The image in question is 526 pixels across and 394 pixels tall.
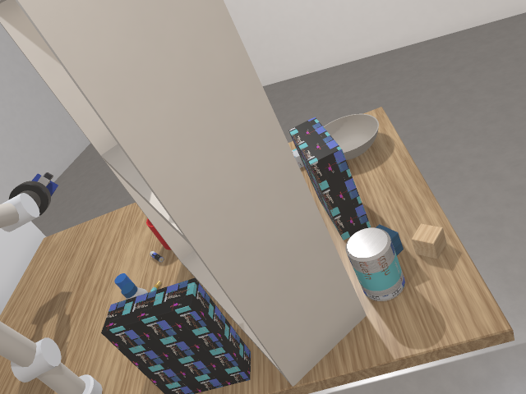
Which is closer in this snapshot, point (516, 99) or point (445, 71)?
point (516, 99)

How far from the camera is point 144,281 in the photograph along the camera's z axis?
42.22 inches

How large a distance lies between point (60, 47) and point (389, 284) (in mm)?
580

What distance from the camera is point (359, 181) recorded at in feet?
3.36

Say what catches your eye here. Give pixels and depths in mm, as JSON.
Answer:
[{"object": "cube", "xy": [429, 240], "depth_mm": 759}, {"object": "can", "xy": [376, 263], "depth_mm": 694}]

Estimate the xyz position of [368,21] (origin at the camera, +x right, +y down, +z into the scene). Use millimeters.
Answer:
(808, -1343, 3401)

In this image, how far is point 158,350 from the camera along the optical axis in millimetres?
691

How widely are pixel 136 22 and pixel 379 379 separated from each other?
146.2 centimetres

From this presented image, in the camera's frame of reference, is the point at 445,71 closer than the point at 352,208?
No

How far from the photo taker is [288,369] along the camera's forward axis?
0.68 m

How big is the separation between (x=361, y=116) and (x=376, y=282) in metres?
0.56

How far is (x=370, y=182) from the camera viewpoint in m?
1.01

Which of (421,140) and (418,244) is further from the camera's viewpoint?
(421,140)

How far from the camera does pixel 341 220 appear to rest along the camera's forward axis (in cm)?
87.3

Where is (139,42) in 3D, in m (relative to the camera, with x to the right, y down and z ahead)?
(-0.117, -0.146, 0.420)

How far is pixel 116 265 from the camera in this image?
3.856 ft

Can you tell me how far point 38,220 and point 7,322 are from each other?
2.89 metres

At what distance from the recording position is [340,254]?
2.875ft
